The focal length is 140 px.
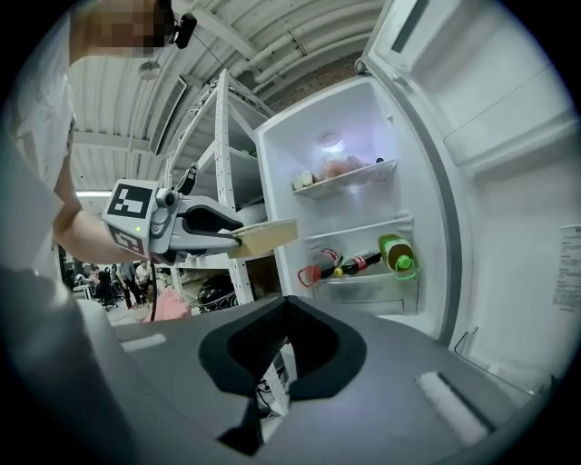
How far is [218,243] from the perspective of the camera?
0.604 ft

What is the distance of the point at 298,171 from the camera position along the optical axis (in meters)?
0.633

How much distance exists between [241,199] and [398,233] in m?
1.077

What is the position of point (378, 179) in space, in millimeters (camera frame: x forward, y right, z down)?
(572, 418, -246)

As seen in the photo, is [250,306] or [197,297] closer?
[250,306]

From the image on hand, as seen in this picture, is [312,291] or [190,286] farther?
[190,286]

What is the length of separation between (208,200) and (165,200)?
0.071 m

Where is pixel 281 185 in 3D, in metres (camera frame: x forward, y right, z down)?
(0.494, -0.034, -0.166)

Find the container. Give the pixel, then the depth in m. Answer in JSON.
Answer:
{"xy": [268, 237], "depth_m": 0.216}

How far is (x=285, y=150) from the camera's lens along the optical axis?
55.7 centimetres

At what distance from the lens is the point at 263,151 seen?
45.2 centimetres

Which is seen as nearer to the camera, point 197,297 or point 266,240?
point 266,240

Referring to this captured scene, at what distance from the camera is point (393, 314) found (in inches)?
14.17

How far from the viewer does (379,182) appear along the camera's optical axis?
2.007ft

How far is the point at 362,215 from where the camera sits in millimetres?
683

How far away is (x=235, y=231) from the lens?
20.5 cm

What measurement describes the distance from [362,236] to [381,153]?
414 millimetres

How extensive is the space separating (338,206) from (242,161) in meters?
0.548
